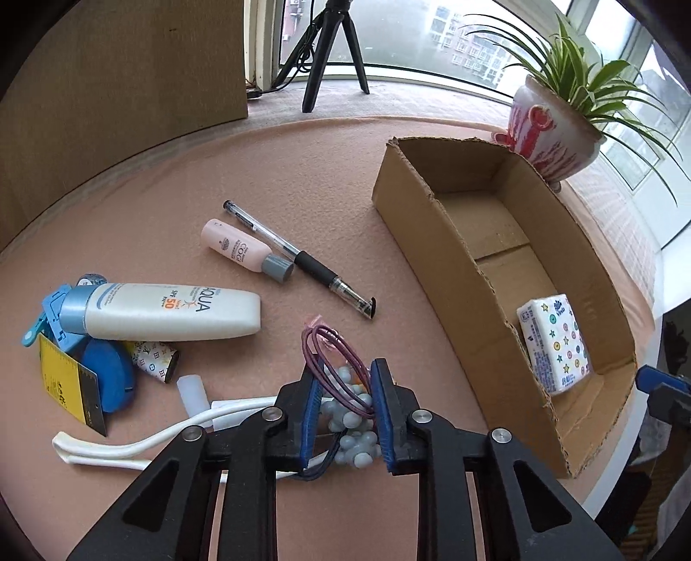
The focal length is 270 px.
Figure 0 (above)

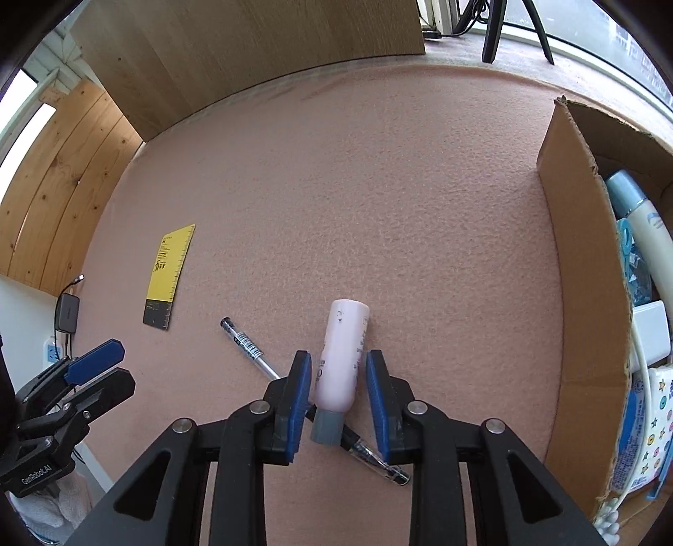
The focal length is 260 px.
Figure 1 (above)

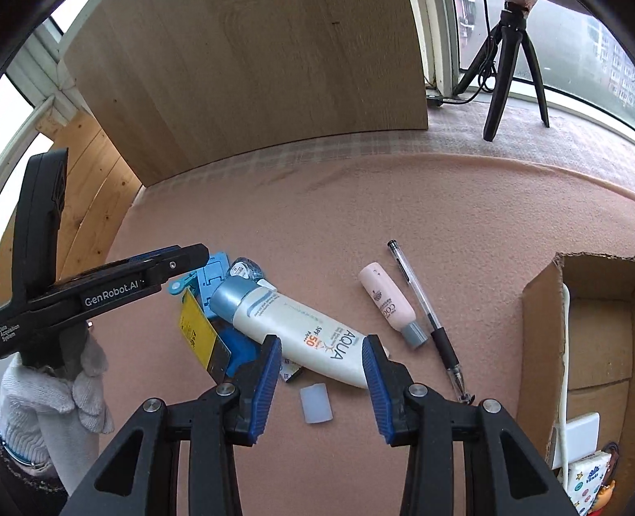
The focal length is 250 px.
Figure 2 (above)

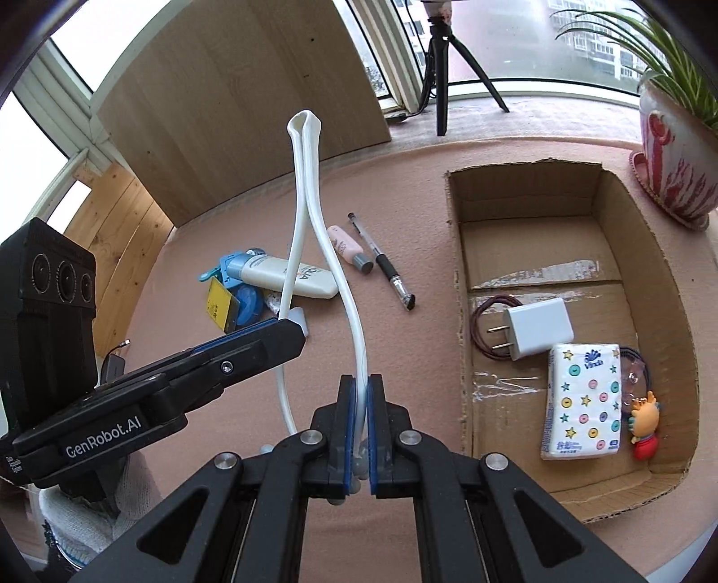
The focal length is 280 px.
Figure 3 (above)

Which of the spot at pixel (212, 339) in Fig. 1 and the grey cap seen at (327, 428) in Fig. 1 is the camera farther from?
The spot at pixel (212, 339) in Fig. 1.
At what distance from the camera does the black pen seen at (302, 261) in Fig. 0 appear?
About 17.6cm.
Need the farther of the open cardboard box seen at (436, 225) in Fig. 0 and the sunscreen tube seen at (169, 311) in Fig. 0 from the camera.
I think the open cardboard box.
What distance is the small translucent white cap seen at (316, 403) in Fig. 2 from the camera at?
16.2cm from the camera.
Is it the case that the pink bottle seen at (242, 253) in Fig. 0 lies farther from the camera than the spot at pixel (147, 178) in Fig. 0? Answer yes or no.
no
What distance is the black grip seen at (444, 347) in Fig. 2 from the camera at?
About 15.5cm from the camera.
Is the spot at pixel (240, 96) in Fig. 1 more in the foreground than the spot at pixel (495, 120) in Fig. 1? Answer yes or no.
no
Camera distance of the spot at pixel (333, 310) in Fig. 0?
I'd say 17.3cm.
